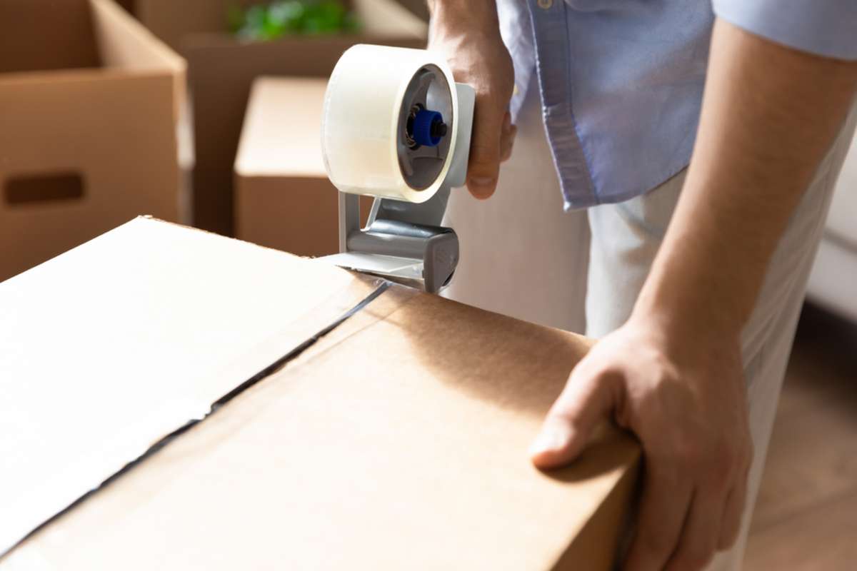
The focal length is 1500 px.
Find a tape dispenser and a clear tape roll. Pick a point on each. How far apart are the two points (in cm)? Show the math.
Tape dispenser: pixel (397, 161), depth ≈ 101.5 cm
Clear tape roll: pixel (378, 121), depth ≈ 100.6 cm
Offset in the image plane ≈ 2.9 cm
Depth offset = 101.5 - 100.6 = 0.9 cm
Distance = √(offset in the image plane² + depth offset²) = √(2.9² + 0.9²) = 3.0 cm
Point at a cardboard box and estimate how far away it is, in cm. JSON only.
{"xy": [286, 171], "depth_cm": 189.1}
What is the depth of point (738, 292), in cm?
93.6
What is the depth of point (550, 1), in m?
1.158
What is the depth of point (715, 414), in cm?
91.3
